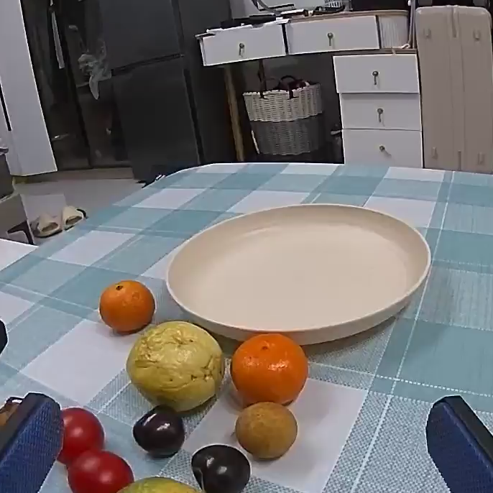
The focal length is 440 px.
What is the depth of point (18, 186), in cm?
339.8
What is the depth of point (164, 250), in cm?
46.4
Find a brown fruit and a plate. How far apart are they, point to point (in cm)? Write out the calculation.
Brown fruit: at (266, 428), depth ≈ 20.5 cm
Plate: at (314, 272), depth ≈ 36.6 cm
Gap in the image plane ≈ 9.1 cm
Depth gap = 36.6 - 20.5 = 16.1 cm
Straight-line distance = √(gap in the image plane² + depth gap²) = √(9.1² + 16.1²) = 18.5 cm
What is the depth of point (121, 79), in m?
2.218
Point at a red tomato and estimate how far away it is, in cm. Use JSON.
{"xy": [98, 473], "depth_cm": 17.6}
